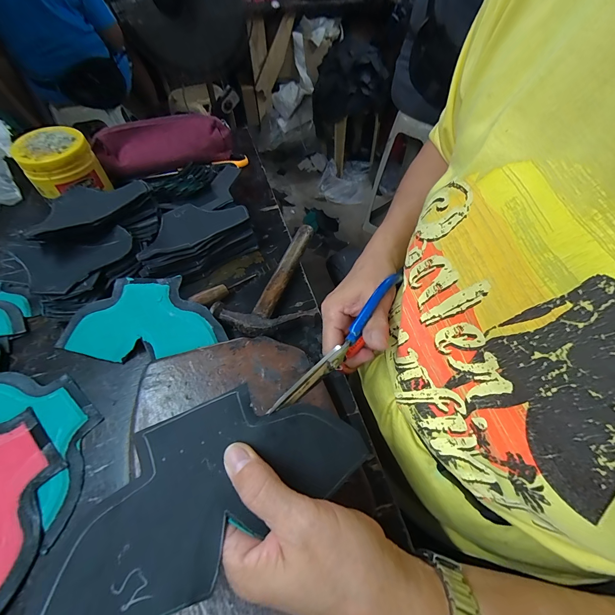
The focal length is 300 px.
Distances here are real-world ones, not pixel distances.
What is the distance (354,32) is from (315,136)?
48.9 cm

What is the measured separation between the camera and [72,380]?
1.019 feet

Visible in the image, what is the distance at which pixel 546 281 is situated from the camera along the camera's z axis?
15.0 cm

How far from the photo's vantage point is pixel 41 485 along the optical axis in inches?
9.73

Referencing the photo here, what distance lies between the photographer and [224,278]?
0.397 m

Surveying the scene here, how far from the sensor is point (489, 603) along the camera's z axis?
16.2 centimetres

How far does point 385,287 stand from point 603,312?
0.467 feet

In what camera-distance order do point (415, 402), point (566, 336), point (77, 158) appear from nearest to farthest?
1. point (566, 336)
2. point (415, 402)
3. point (77, 158)

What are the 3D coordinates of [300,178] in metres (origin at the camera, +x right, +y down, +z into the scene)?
(-0.045, -0.799, 1.852)

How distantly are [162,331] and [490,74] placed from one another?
0.351m

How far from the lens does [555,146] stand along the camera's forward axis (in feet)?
0.495

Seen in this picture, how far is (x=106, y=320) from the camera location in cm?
32.9

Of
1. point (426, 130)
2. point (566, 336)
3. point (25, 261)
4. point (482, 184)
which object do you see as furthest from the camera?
point (426, 130)

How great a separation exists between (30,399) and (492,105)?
0.453 metres

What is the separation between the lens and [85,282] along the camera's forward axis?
34.6 centimetres

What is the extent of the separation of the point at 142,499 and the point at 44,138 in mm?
542

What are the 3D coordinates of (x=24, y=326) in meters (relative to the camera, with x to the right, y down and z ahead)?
(-0.333, 0.023, 0.352)

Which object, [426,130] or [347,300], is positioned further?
[426,130]

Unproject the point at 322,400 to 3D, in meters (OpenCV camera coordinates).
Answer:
(0.014, 0.083, 0.270)

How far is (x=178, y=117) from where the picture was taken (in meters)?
0.512

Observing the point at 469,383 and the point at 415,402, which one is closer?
the point at 469,383

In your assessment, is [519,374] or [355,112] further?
[355,112]

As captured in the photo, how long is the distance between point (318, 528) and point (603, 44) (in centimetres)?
25.8
